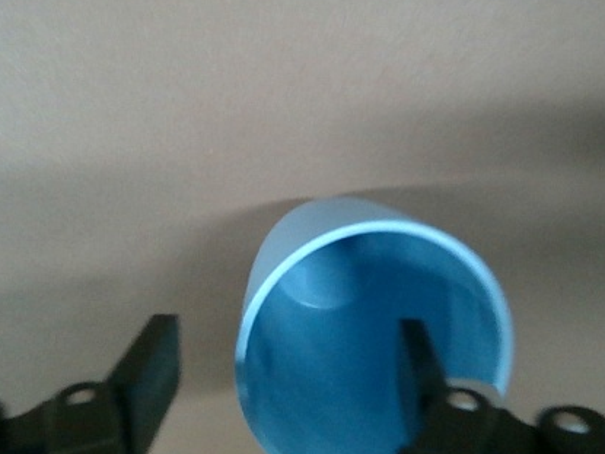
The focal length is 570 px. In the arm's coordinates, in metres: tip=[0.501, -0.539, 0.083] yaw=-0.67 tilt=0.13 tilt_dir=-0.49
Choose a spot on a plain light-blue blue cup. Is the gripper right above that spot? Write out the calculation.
Plain light-blue blue cup: pixel (375, 356)
Going straight down, the gripper lands at: (276, 299)
Gap right in the picture ≈ 0.035 m
Gap up in the picture ≈ -0.017 m
Picture right, in the arm's axes = (cos(yaw), sin(yaw)) = (cos(-0.67), sin(-0.67)) = (0.784, -0.621)
Picture up, in the arm's axes = (-sin(yaw), cos(yaw)) = (0.621, 0.784)
Move = gap right × picture right + gap up × picture up = 0.035 × (0.784, -0.621) + (-0.017) × (0.621, 0.784) = (0.017, -0.035) m
Goal = tip + move = (0.501, -0.539) + (0.017, -0.035) = (0.518, -0.574) m
Length of the move = √(0.017² + (-0.035)²) = 0.039 m
Lined up (within 0.02 m)? 0.039 ≥ 0.02, so no
